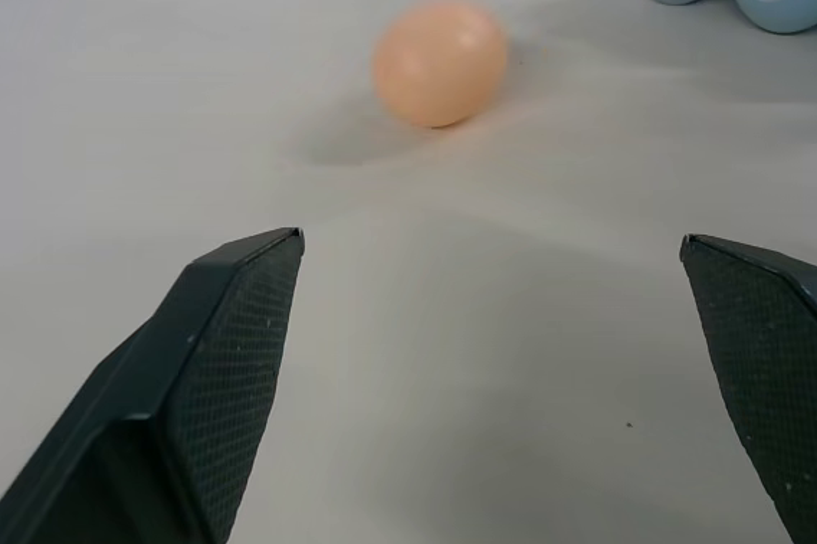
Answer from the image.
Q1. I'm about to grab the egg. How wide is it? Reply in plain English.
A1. 1.8 inches or so.

